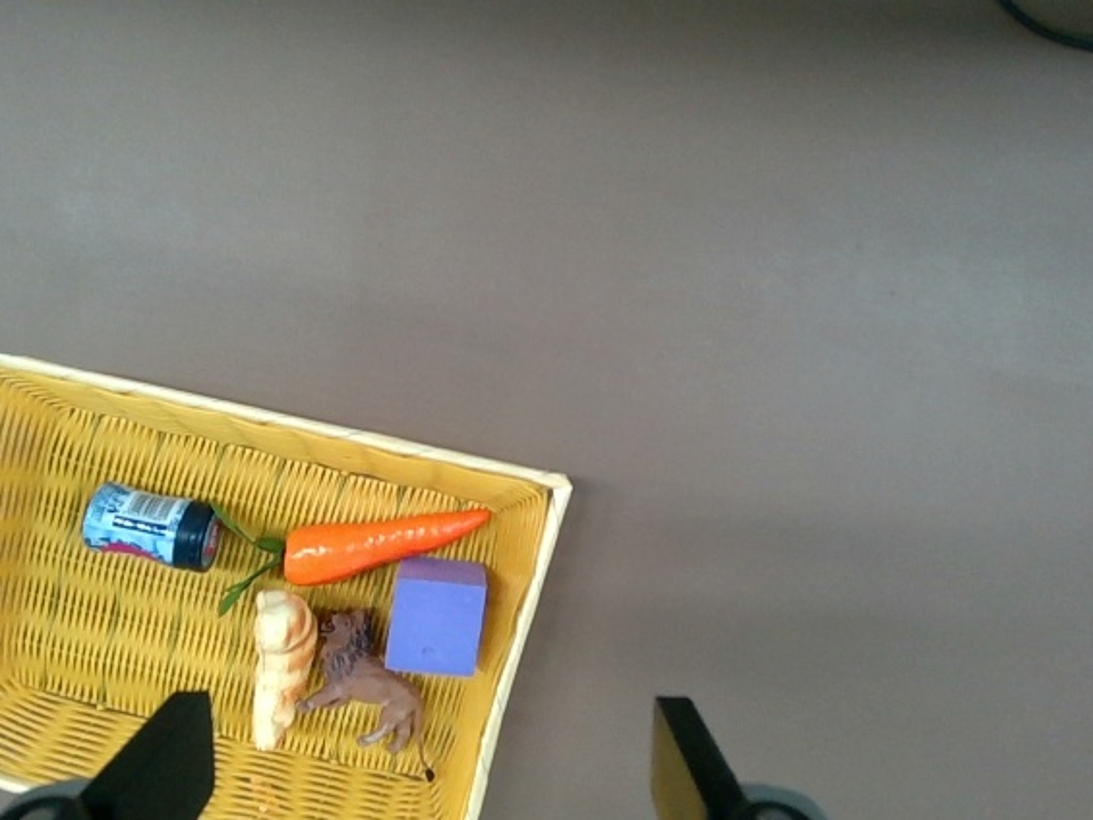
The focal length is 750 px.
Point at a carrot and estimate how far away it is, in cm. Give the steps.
Position in the image: (378, 540)
Edges: (283, 558), (459, 540)
Size in pixels = √((459 - 283)² + (558 - 540)²) = 177 px
Actual size ≈ 11.9 cm
Distance from the camera = focal length · actual size / size in pixels = 750 · 11.9 / 177 = 50.4 cm
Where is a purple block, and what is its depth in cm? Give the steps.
Position in the image: (438, 617)
Edges: (428, 676), (444, 559)
Size in pixels = √((444 - 428)² + (676 - 559)²) = 118 px
Actual size ≈ 7.8 cm
Distance from the camera = focal length · actual size / size in pixels = 750 · 7.8 / 118 = 49.6 cm
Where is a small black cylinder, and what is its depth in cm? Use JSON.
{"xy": [153, 527], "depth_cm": 49.0}
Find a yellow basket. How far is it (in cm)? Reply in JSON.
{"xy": [331, 797], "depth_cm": 53.5}
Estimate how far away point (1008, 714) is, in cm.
56.9
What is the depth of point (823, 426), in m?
0.54
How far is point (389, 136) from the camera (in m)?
0.51
